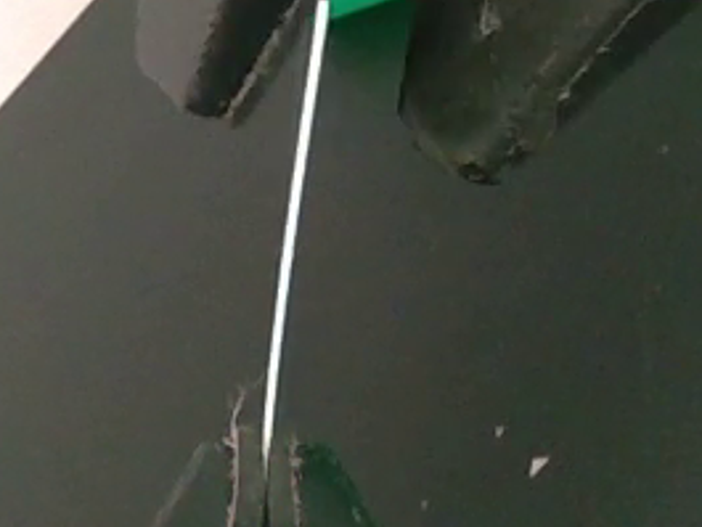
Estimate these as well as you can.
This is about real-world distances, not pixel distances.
point-to-point distance pixel 374,165–pixel 594,414: 159 mm
3D dist pixel 11,165 to pixel 72,435: 239 mm
pixel 120,194 camera depth: 524 mm
dist pixel 107,189 to pixel 120,194: 14 mm
distance from camera to pixel 72,435: 424 mm
pixel 594,414 depth estimate: 316 mm
